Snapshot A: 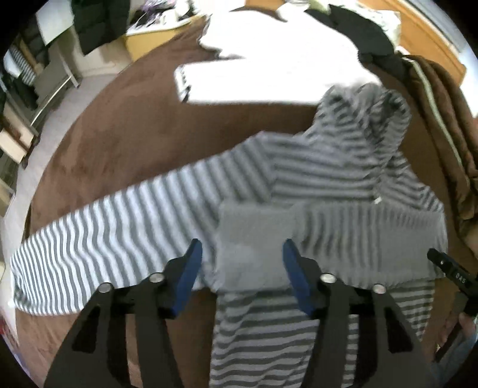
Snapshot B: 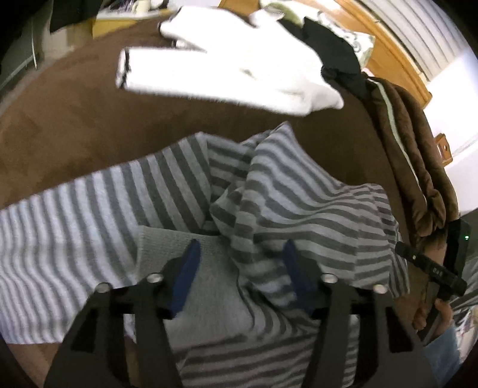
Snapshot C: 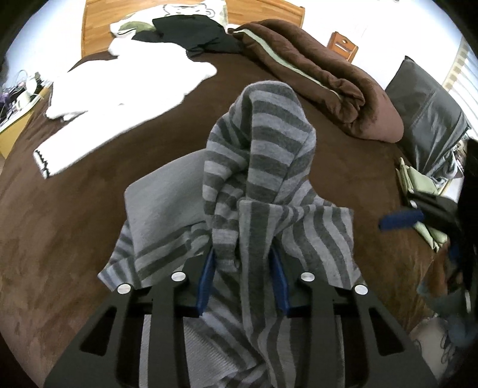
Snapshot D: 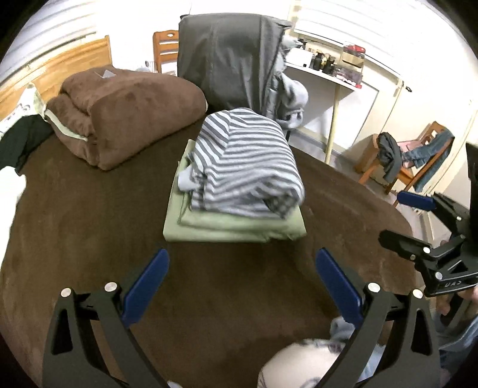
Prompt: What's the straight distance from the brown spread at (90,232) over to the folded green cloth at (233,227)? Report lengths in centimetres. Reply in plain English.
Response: The Euclidean distance from the brown spread at (90,232) to the folded green cloth at (233,227) measures 35 cm.

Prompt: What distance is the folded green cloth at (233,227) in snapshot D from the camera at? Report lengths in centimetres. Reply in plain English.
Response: In camera coordinates, the folded green cloth at (233,227) in snapshot D has a depth of 35 cm.

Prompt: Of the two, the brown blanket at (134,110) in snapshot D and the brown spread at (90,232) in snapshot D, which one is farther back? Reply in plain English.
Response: Out of the brown blanket at (134,110) in snapshot D and the brown spread at (90,232) in snapshot D, the one further from the camera is the brown blanket.

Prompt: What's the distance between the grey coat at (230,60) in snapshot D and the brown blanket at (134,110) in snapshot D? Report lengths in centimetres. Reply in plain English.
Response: The grey coat at (230,60) in snapshot D and the brown blanket at (134,110) in snapshot D are 34 cm apart.

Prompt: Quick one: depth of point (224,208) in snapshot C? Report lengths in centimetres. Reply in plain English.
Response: The depth of point (224,208) in snapshot C is 12 cm.

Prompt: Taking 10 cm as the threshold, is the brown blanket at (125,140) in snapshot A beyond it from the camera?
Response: yes

